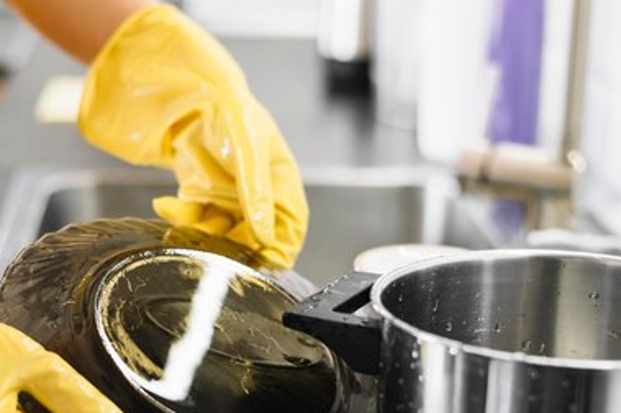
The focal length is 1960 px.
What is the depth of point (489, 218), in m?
1.684
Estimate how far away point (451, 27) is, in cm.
181.5
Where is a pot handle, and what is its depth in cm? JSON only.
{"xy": [341, 320], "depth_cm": 103.5}
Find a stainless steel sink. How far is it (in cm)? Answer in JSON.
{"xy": [328, 199], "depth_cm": 183.8}
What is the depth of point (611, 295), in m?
1.087
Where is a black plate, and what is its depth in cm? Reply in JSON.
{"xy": [223, 390], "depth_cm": 108.2}
